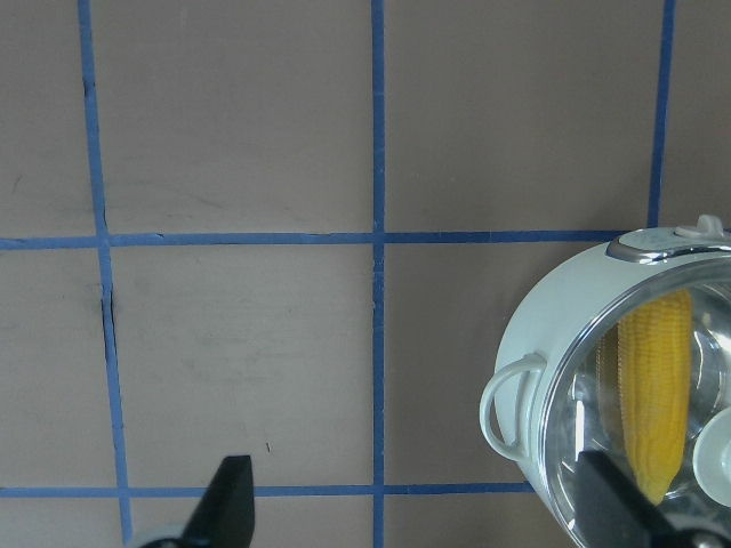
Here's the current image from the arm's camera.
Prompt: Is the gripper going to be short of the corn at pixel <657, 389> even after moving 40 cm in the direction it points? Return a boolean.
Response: False

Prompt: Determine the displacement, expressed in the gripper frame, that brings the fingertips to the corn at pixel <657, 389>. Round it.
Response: Right 20 cm / down 5 cm / forward 22 cm.

